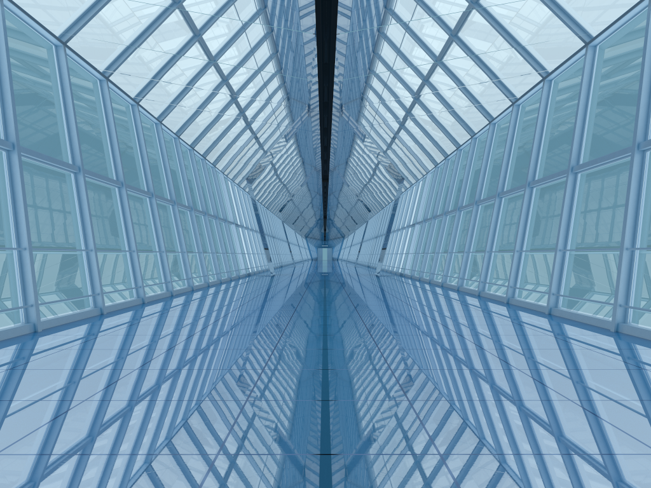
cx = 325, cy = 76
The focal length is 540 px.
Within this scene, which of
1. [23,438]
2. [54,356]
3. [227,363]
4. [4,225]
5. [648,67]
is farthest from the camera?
[4,225]

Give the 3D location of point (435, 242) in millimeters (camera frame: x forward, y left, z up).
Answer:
(30863, -6288, -9526)

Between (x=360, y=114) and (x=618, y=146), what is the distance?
97.5ft

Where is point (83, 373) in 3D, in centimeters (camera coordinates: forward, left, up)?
(411, 185, -227)

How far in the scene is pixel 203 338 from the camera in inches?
229

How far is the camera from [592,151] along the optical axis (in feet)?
109

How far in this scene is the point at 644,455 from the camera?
2436mm

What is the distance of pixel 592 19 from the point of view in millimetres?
8394

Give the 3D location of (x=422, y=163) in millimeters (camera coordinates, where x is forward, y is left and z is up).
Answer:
(21168, -3813, -3434)

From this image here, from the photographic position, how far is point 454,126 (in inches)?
586

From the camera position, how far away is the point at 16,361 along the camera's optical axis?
460 cm

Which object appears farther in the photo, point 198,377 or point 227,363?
point 227,363

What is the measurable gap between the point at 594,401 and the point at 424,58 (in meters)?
5.72

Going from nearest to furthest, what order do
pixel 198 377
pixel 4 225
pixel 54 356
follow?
pixel 198 377
pixel 54 356
pixel 4 225

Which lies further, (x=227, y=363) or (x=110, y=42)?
(x=110, y=42)

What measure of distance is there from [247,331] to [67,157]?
98.1ft

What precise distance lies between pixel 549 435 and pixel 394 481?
103cm

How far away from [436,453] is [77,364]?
333 cm

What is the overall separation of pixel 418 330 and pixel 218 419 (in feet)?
13.3

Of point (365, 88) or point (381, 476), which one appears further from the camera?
point (365, 88)

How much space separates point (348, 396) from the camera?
3441 mm

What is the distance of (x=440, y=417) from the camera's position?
3.00 meters

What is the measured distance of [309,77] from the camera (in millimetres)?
8691
